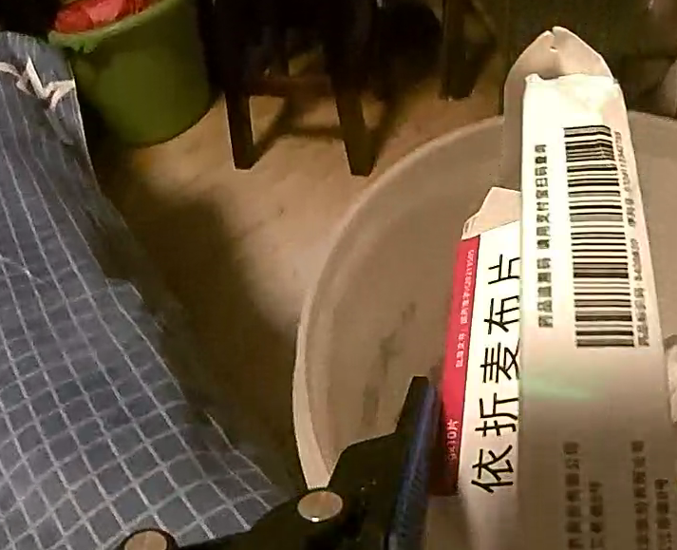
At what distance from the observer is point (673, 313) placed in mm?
300

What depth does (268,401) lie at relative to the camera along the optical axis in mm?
808

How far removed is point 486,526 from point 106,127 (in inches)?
48.52

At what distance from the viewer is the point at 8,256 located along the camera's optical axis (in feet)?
0.985

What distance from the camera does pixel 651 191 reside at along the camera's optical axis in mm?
263

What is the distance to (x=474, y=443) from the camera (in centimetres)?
10.9

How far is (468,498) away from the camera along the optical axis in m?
0.103

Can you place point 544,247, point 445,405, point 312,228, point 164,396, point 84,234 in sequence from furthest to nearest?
point 312,228
point 84,234
point 164,396
point 445,405
point 544,247

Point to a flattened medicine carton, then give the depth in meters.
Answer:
(575,350), 0.083 meters

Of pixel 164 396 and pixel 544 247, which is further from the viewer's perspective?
pixel 164 396

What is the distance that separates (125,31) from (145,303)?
0.838 meters

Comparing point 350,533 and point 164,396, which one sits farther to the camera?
point 164,396

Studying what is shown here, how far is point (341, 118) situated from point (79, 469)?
83.3 cm

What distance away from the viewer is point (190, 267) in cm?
97.0

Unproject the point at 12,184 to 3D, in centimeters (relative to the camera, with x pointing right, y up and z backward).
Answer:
(-22.6, 5.6, -34.8)

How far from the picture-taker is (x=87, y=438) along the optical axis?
21.5cm

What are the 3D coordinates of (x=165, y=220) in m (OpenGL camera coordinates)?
(-0.322, 0.094, -1.041)

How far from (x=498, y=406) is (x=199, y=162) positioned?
108.2 cm
